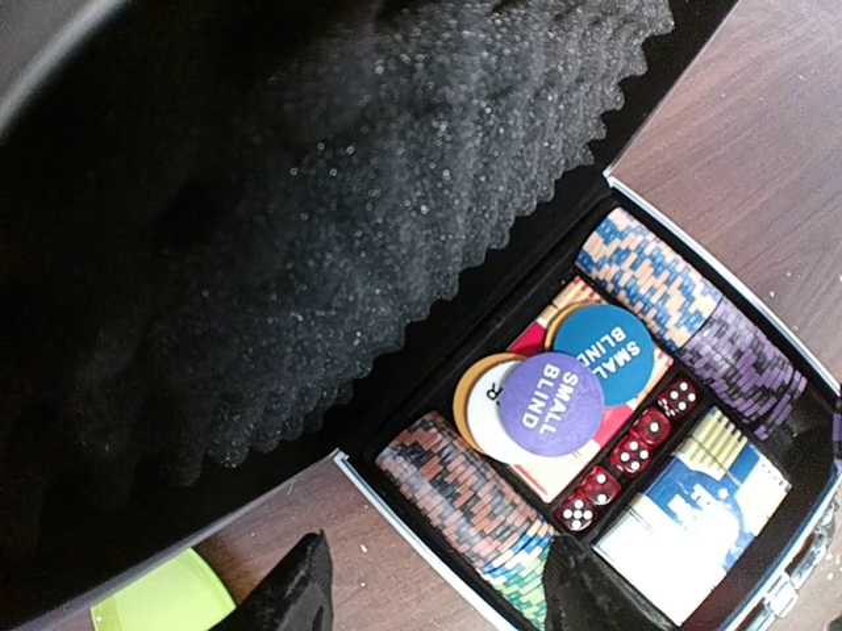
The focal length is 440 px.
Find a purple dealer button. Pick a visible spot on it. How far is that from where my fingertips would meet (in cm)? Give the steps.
Where the fingertips would meet: pixel (437, 557), depth ≈ 9.3 cm
Purple dealer button: pixel (550, 400), depth ≈ 18.8 cm
Forward = object depth − fingertip depth = 18.8 − 9.3 = 9.5 cm
Right of the fingertips ≈ 5.1 cm
Down from the fingertips ≈ -2.2 cm
Total distance = √(forward² + right² + down²) = √(9.5² + 5.1² + (-2.2)²) = 11.0 cm
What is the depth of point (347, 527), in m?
0.224
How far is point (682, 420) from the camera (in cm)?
19.4
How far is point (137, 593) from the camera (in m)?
0.224
